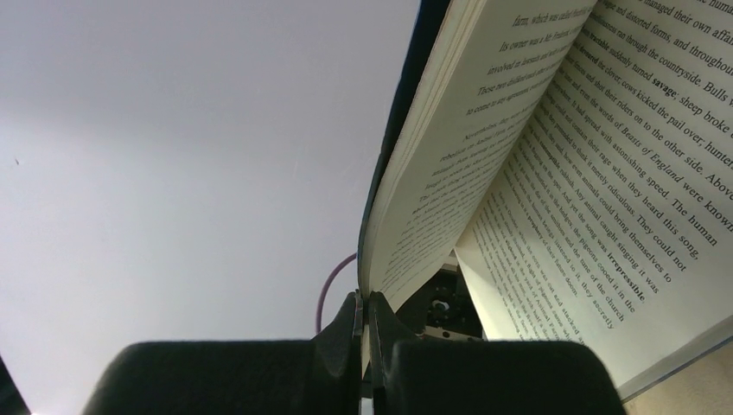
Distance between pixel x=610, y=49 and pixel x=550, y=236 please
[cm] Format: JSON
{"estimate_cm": 8.5}
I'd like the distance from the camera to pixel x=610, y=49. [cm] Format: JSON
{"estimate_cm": 14.8}
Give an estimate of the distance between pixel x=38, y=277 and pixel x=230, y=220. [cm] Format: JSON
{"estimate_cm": 36.7}
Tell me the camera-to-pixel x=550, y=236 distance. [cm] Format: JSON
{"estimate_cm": 18.3}
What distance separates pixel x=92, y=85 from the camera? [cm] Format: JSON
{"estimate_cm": 52.3}
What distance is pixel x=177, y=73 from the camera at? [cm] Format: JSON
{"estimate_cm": 51.9}
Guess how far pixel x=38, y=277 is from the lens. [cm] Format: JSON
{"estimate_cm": 63.6}
